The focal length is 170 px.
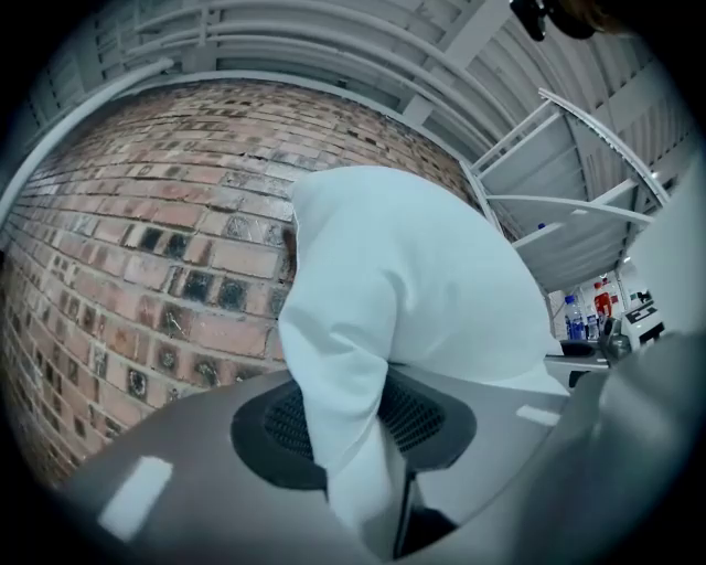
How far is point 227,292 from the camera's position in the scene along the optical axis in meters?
0.224

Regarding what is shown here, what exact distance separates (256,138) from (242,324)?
0.504 m

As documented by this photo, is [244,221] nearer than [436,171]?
Yes

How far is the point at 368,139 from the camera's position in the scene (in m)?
0.540

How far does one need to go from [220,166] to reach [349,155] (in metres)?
0.367

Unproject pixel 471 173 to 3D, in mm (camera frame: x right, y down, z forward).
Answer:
(595, -542, 639)

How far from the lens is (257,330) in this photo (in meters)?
0.224

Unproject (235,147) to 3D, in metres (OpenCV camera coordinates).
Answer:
(-0.309, -0.358, 0.314)

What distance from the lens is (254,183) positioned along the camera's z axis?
30.0cm

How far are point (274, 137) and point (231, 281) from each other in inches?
17.74

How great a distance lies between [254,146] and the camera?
13.22 inches

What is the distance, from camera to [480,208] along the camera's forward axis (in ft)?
2.428

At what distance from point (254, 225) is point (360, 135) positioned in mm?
582

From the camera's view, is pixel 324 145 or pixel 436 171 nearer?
pixel 324 145

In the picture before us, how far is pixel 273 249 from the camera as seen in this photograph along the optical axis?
0.894 ft

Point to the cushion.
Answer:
(419, 277)

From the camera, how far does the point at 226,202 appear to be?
26.5 centimetres

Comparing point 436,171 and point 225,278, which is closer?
point 225,278
